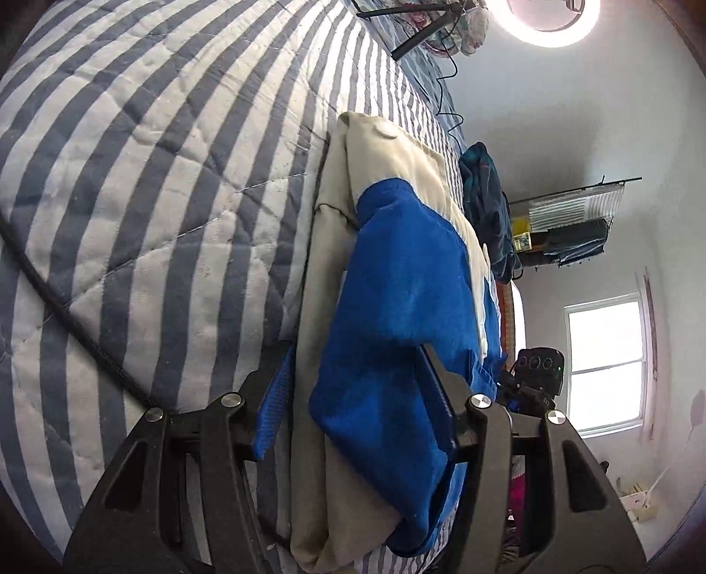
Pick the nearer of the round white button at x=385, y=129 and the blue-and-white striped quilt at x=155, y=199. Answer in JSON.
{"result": "blue-and-white striped quilt"}
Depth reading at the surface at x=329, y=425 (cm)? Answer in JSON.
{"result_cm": 9.1}
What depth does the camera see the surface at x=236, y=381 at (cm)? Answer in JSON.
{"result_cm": 9.4}
